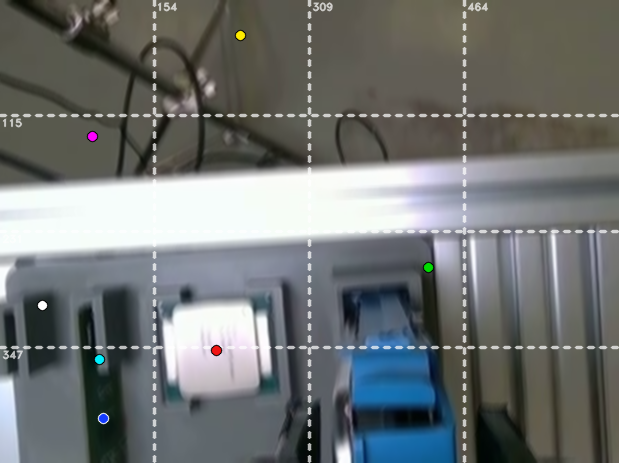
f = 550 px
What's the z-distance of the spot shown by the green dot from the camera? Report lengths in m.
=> roughly 0.260 metres
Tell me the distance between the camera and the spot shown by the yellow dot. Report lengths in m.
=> roughly 1.120 metres
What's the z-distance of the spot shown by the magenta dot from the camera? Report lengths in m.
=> roughly 1.158 metres
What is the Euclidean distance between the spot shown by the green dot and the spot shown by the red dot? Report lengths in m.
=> roughly 0.105 metres
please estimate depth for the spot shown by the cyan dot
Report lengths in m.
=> roughly 0.249 metres
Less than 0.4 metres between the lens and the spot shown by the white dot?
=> yes
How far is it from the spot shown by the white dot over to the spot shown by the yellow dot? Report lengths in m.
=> roughly 0.959 metres
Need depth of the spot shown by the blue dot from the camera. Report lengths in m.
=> roughly 0.257 metres
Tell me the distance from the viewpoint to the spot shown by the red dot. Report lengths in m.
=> roughly 0.254 metres
